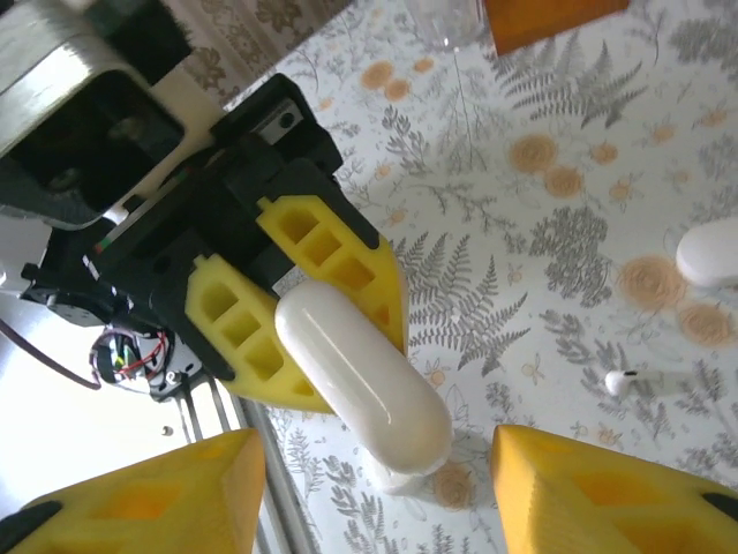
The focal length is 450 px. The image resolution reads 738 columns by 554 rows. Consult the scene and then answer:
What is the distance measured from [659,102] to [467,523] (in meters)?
0.358

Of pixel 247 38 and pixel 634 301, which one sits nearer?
pixel 634 301

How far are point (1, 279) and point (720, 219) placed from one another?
51.3 centimetres

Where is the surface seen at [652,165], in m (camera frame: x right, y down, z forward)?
(0.217, -0.086, 0.346)

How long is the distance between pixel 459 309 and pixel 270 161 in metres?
0.249

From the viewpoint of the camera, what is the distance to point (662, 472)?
2.72 inches

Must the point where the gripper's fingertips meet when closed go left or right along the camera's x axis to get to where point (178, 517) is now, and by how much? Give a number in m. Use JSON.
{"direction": "left", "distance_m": 0.027}

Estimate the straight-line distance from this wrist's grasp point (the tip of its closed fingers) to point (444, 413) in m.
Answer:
0.022

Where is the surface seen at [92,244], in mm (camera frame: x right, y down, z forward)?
(-239, -28, 381)

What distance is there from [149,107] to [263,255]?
81 mm

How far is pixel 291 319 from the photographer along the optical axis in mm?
116

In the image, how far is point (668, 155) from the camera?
0.344 m

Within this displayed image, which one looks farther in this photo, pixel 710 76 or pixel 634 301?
pixel 710 76

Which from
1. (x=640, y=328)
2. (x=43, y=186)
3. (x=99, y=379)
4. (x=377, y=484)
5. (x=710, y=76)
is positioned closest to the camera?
(x=43, y=186)

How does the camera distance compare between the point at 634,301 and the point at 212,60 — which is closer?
the point at 634,301

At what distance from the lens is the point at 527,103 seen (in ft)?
1.359

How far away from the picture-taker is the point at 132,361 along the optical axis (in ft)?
1.555

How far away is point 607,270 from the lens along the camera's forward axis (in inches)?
12.95

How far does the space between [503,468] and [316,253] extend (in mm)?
82

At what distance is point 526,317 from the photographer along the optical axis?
0.339 metres

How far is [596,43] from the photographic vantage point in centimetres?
41.0

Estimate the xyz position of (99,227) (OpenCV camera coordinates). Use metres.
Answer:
(-0.236, -0.042, 0.387)

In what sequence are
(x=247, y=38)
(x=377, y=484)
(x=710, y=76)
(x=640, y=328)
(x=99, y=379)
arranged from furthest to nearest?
1. (x=247, y=38)
2. (x=99, y=379)
3. (x=710, y=76)
4. (x=377, y=484)
5. (x=640, y=328)

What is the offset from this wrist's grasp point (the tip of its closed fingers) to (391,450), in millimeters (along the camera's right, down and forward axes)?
(3, 5, 12)

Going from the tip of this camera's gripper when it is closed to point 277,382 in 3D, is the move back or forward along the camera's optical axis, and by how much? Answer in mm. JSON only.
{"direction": "forward", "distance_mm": 40}

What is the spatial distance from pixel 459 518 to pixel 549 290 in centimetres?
17.5

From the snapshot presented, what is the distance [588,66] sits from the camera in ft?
1.325
